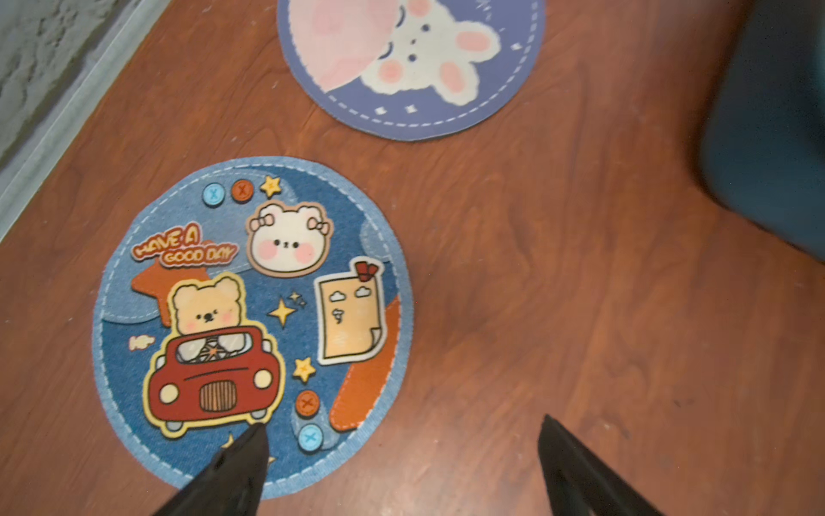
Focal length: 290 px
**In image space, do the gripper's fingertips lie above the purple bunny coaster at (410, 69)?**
no

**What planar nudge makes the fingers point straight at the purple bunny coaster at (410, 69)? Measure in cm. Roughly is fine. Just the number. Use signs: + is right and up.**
[+0, +11]

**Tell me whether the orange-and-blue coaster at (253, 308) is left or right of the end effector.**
left

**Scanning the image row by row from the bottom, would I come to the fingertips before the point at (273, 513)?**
no

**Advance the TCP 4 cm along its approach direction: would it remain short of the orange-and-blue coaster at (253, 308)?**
yes

